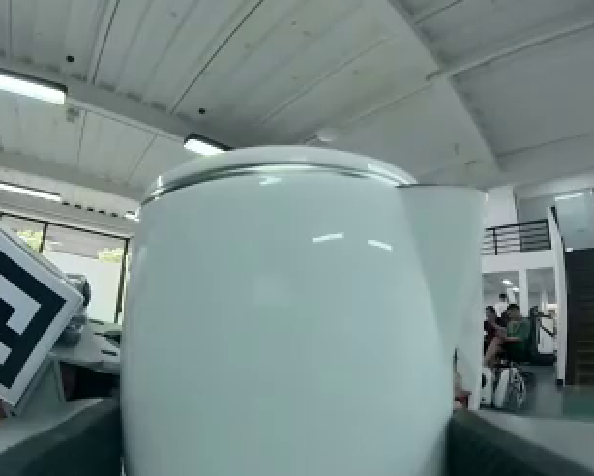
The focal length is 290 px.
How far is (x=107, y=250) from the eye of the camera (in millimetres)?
5023

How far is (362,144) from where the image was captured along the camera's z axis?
2713mm

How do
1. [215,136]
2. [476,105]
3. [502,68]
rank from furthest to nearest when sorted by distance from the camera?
[215,136] > [476,105] > [502,68]

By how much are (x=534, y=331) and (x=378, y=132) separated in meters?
3.935

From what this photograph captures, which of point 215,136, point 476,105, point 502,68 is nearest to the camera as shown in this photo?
point 502,68

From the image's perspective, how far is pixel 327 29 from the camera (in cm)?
159.1

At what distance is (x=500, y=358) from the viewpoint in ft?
11.478

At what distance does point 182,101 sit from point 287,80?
0.873 m

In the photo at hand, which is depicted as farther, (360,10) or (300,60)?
(300,60)

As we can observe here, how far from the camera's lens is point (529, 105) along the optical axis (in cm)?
189.9

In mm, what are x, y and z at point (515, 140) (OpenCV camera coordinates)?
(2023, -945, 2342)

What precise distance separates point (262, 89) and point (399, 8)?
3.706 feet

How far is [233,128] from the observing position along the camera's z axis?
257.6cm

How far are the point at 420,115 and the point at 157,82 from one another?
2.078 m

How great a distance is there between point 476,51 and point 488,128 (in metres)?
0.911

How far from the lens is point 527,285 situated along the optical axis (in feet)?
17.834

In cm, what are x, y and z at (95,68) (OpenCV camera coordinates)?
(-145.8, -129.1, 176.0)

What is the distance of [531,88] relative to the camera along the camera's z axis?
1738mm

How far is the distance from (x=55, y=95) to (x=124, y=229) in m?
4.093

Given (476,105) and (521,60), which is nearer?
(521,60)

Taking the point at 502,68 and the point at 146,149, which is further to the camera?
the point at 146,149

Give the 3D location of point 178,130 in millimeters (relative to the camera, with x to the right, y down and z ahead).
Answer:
(-991, -929, 2332)

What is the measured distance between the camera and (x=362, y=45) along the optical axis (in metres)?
1.679
